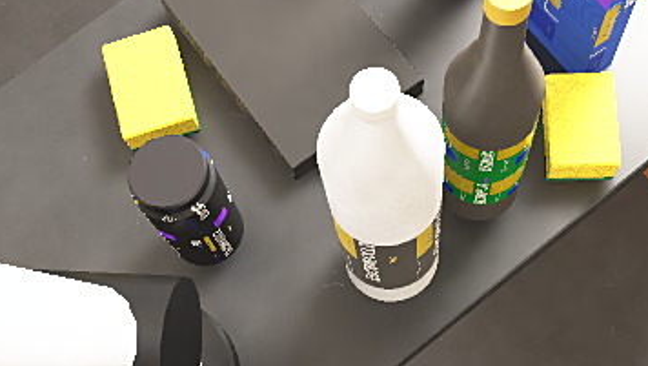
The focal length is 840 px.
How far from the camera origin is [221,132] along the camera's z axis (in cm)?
87.1

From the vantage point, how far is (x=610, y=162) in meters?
0.77

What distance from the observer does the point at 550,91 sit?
0.81 metres

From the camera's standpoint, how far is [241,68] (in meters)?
0.86

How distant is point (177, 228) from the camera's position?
0.71 m

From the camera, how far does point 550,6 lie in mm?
814

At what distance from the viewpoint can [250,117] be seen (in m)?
0.86
